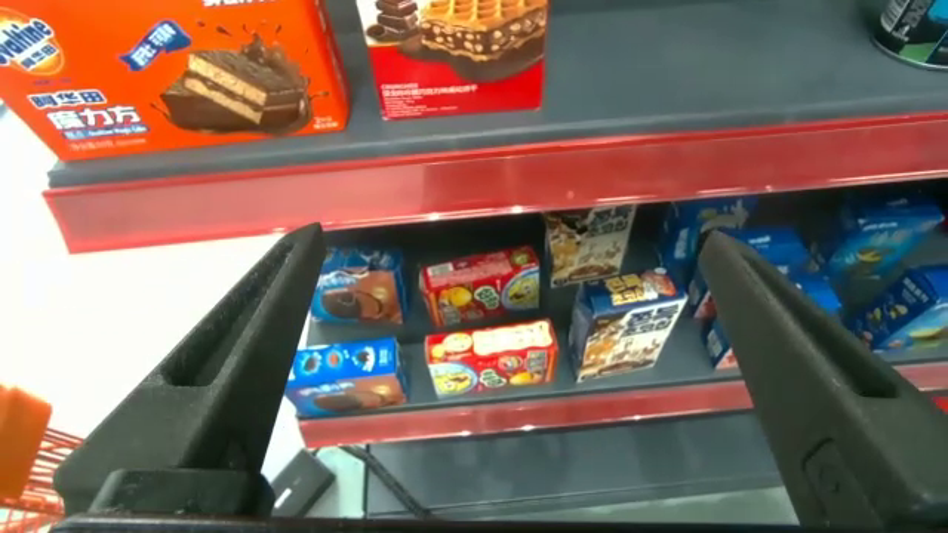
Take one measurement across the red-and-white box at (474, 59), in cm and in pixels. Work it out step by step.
Actual span ≈ 9.2 cm
Edge pixels: (371, 59), (542, 59)
Apparent span = 542 - 371 = 171 px
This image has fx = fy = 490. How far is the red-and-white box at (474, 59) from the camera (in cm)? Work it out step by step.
Distance from the camera = focal length * actual span / apparent span = 490 * 9.2 / 171 = 26.4 cm
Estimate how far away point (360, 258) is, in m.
0.602
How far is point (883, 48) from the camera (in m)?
0.326
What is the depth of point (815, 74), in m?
0.313
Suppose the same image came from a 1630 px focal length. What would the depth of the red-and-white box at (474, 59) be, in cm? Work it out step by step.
Distance from the camera = focal length * actual span / apparent span = 1630 * 9.2 / 171 = 87.7 cm
